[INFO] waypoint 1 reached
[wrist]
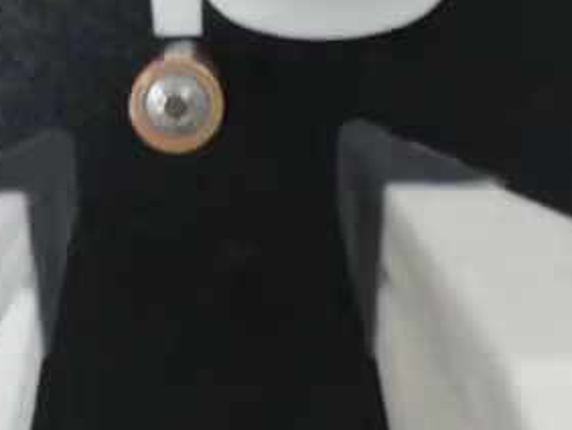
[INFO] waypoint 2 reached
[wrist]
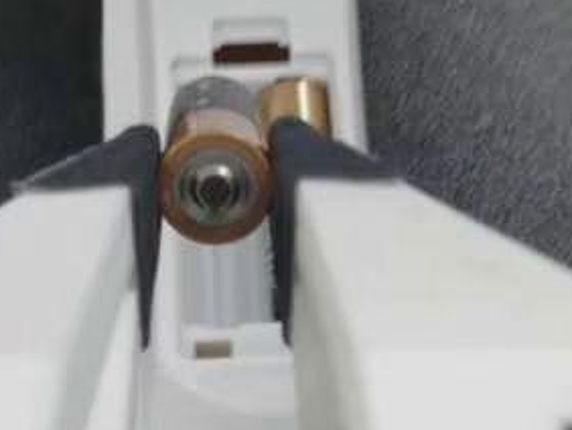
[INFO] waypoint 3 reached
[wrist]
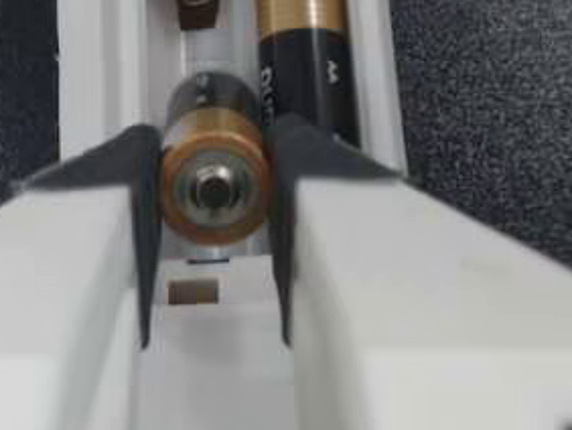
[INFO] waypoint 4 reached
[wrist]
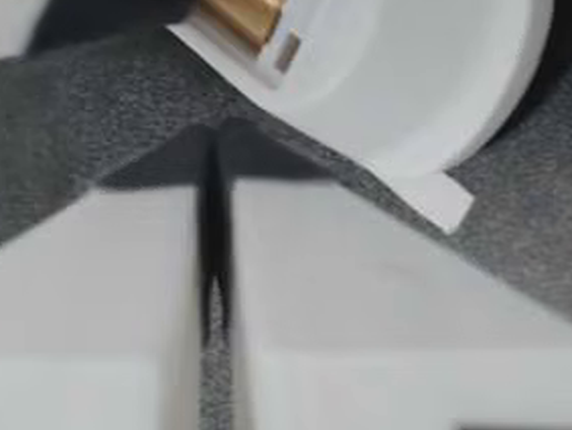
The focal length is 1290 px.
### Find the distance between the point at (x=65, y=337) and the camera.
~0.071 m.

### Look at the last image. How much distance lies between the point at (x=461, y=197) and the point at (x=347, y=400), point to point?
~0.157 m.

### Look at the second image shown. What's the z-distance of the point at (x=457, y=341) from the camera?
~0.070 m.

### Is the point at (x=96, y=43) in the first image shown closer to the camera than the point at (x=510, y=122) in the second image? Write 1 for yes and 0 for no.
1

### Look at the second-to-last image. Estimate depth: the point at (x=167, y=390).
~0.179 m.

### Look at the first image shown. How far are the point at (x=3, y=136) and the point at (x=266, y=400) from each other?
~0.071 m.

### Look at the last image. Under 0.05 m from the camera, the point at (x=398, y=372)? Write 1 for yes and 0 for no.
0

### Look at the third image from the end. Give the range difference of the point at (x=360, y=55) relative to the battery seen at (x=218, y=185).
~0.163 m.

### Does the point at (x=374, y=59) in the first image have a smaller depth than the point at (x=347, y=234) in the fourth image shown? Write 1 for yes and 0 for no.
0

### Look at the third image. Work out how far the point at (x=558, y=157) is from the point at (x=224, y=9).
~0.060 m.

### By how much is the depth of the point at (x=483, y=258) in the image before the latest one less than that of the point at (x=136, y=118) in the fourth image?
0.177 m.

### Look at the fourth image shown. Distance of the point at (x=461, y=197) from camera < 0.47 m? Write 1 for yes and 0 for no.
1

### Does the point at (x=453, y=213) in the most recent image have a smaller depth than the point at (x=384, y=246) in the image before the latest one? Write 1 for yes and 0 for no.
0

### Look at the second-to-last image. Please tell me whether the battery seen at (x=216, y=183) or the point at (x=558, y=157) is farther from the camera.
The point at (x=558, y=157).

